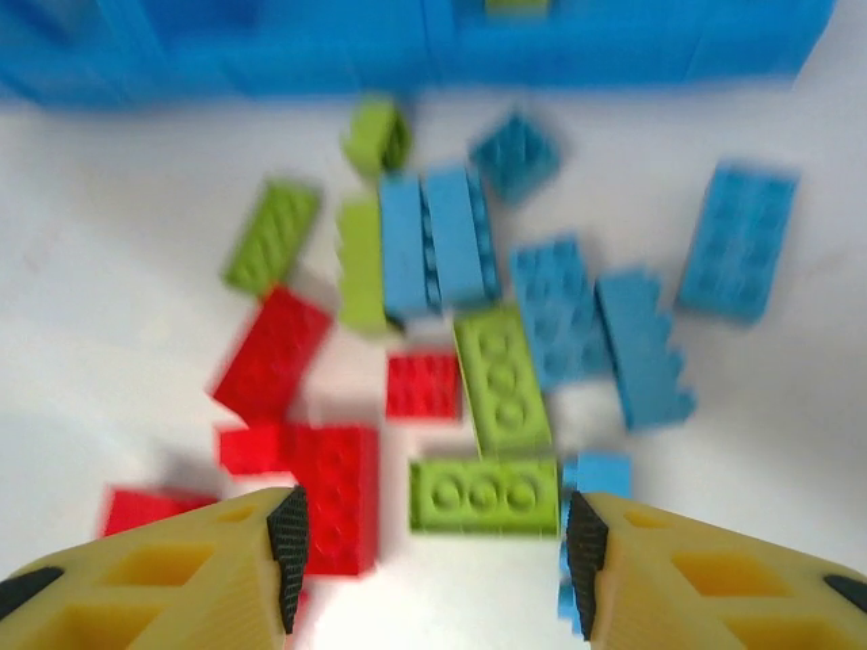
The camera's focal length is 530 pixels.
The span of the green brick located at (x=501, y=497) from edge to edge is 0.030 m.
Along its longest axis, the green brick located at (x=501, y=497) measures 0.063 m.
